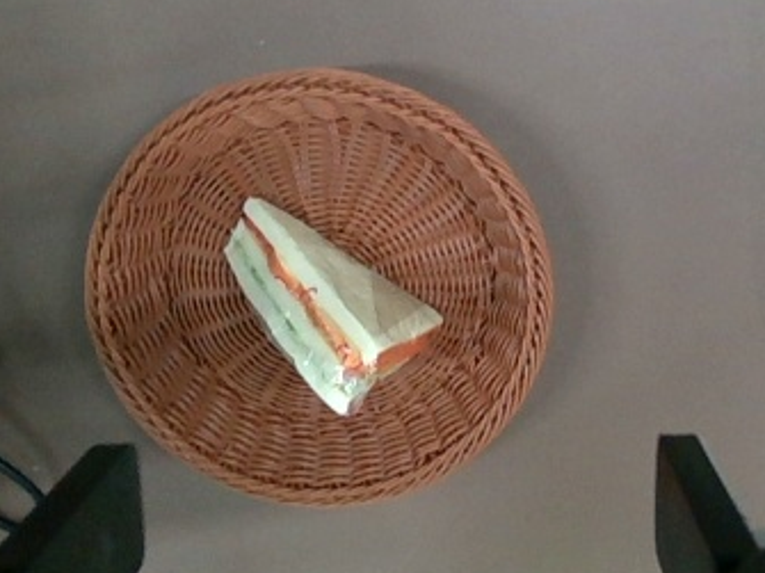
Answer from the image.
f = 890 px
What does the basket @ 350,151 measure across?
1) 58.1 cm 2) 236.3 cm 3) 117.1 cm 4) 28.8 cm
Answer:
4)
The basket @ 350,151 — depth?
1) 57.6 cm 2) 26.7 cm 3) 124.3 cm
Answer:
1)
